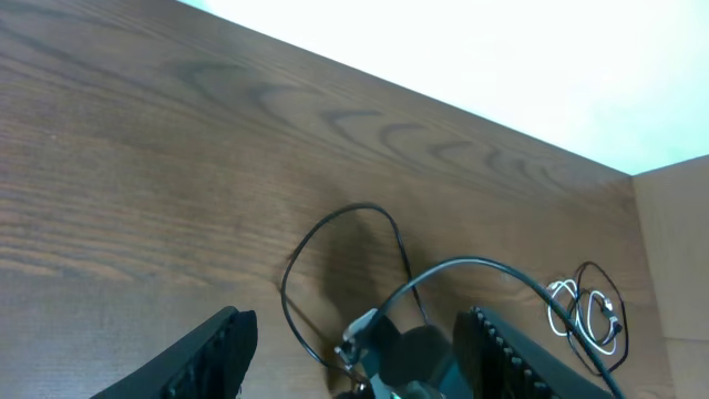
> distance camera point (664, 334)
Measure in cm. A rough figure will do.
84
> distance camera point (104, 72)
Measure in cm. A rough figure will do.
40
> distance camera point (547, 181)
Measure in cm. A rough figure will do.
76
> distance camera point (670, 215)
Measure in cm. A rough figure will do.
87
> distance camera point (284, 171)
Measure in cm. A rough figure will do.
48
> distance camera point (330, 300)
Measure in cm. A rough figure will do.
47
